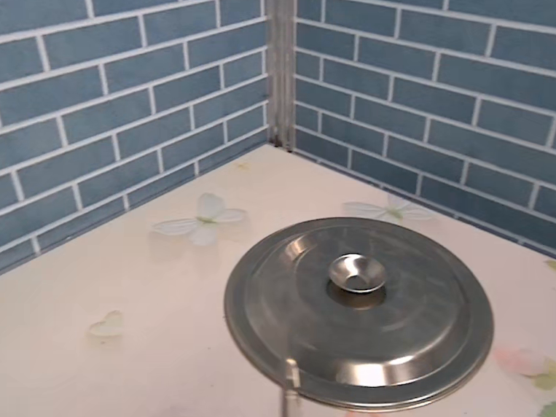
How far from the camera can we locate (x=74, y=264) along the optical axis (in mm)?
538

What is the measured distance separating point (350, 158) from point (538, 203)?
271 mm

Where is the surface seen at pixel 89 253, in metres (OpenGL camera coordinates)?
(-0.209, -0.047, -0.554)

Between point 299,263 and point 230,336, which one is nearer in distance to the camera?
point 230,336

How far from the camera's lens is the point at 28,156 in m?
0.529

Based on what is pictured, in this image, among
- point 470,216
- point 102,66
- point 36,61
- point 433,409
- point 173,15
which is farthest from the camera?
point 470,216

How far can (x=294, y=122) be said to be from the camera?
78.4 centimetres

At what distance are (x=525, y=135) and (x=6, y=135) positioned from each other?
565mm

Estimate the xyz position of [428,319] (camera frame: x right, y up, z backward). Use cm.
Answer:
(13.9, -9.7, -44.7)

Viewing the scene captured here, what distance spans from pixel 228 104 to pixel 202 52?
88 mm

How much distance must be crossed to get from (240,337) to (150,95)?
32.2cm

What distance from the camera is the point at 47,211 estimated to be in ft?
1.855

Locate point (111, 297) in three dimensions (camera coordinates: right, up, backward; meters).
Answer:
(-0.167, -0.084, -0.497)

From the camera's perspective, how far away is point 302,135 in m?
0.788

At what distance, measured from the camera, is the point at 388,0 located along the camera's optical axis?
1.997ft

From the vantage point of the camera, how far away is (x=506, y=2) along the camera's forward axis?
519mm

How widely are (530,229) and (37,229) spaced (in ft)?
1.929

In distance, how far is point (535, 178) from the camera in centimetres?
57.3

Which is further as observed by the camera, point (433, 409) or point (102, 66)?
point (102, 66)

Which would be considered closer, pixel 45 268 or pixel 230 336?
pixel 230 336

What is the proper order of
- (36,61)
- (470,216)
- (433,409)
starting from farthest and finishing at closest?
(470,216) → (36,61) → (433,409)

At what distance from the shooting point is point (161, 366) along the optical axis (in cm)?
42.9

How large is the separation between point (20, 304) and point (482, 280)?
468 mm
